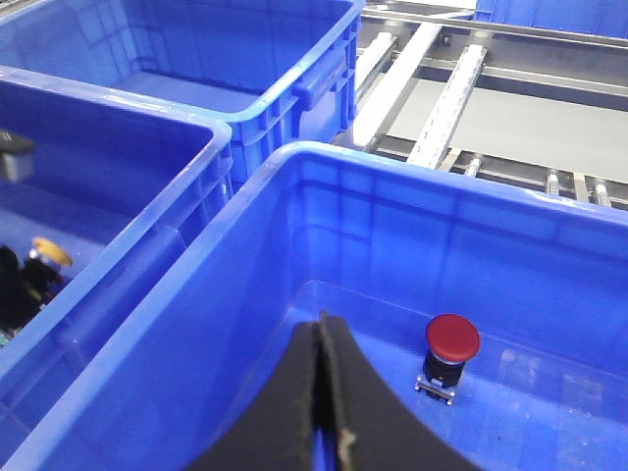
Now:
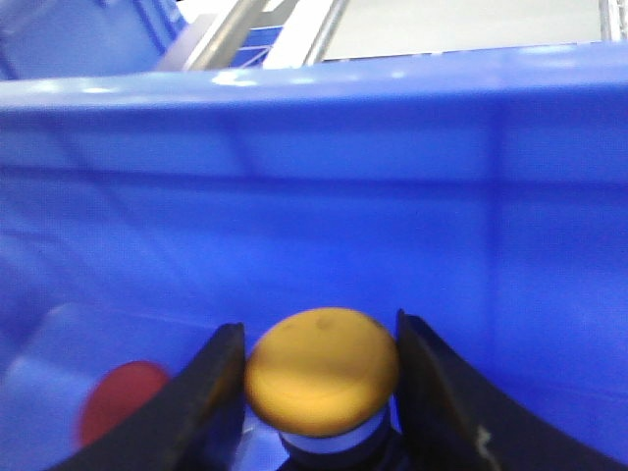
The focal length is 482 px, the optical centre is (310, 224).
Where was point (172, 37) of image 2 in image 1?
[349, 117]
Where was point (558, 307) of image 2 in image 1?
out of view
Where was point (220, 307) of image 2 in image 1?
[436, 301]
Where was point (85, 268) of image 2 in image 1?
[359, 261]
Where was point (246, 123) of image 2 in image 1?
[561, 218]
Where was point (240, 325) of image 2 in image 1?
on the gripper
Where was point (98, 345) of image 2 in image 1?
[343, 309]
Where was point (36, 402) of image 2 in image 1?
hidden
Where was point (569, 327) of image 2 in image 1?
out of view
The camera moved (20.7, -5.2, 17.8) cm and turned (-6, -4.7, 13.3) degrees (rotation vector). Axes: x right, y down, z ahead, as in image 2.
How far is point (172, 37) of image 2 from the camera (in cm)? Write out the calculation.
Same point in image 1: (349, 117)
Lens distortion: small
With the camera's turn undone = (349, 117) rotated by (6, 4.7, -13.3) degrees = (358, 51)
Parallax in x = 358 - 172 = 186 px
Pixels from centre = 358 - 310 = 48 px
Depth = (focal length × move right - pixels from centre × move ahead) / parallax = (482 × 20.7 - 48 × 17.8) / 186 = (9977.4 - 854.4) / 186 = 9123 / 186 = 49.0 cm
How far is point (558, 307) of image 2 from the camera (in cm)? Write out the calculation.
Same point in image 1: out of view, so can't triangulate
Depth ≈ 16.7 cm
